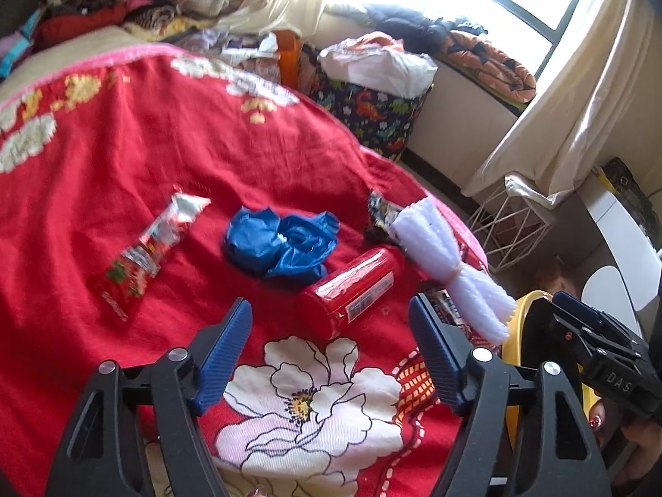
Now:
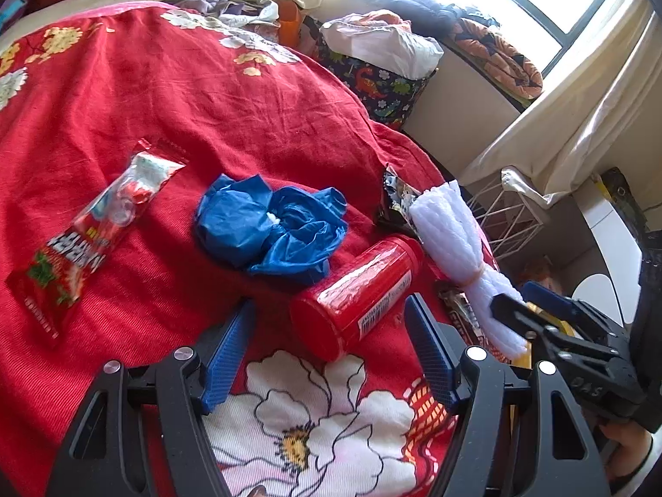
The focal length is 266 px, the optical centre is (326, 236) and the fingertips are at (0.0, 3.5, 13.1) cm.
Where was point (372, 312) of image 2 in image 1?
[357, 302]
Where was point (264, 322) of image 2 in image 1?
[279, 313]
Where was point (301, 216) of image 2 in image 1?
[302, 235]
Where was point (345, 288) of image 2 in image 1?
[337, 285]
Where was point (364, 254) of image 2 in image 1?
[354, 261]
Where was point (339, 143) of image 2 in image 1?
[333, 174]
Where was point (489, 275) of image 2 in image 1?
[467, 272]
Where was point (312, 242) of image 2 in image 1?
[310, 252]
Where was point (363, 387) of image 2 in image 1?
[356, 364]
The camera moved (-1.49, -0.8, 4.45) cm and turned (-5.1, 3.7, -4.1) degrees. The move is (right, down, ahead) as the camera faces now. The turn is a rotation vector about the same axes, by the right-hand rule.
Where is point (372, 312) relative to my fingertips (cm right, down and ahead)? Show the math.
In image 1: (357, 302)
Lens distortion: small
Without the rotation = (357, 302) rotated by (5.1, -3.7, 4.1) degrees = (335, 278)
Disparity in x = 335 - 372 = -37 px
Pixels from centre = 335 - 326 = 9 px
Depth = (focal length · move right - pixels from centre · move ahead) / disparity = (266 · (-1.49) - 9 · 4.45) / (-37) = (-396.34 - 40.05) / (-37) = -436.39 / (-37) = 11.8 cm
Right of the camera = (x - centre x) · depth / focal length = (372 - 326) · 11.8 / 266 = 2.0 cm
Down from the camera = (y - centre y) · depth / focal length = (312 - 236) · 11.8 / 266 = 3.4 cm
Offset = (right, down, depth) - fingertips = (2.0, 3.4, 11.8) - (0.0, 3.5, 13.1) = (2.0, -0.1, -1.3) cm
Would closing now pinch that exact spot? maybe
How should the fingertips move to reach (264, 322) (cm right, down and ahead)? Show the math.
In image 1: (279, 313)
Lens distortion: small
Without the rotation = (279, 313) rotated by (5.1, -3.7, 4.1) degrees = (258, 285)
Disparity in y = 285 - 322 = -37 px
Pixels from centre = 285 - 236 = 49 px
Depth = (focal length · move down - pixels from centre · move ahead) / disparity = (266 · (-0.8) - 49 · 4.45) / (-37) = (-212.8 - 218.05) / (-37) = -430.85 / (-37) = 11.6 cm
Right of the camera ≈ -2.9 cm
Down from the camera ≈ 3.9 cm
Offset = (right, down, depth) - fingertips = (-2.9, 3.9, 11.6) - (0.0, 3.5, 13.1) = (-2.9, 0.4, -1.5) cm
Would closing now pinch that exact spot? maybe
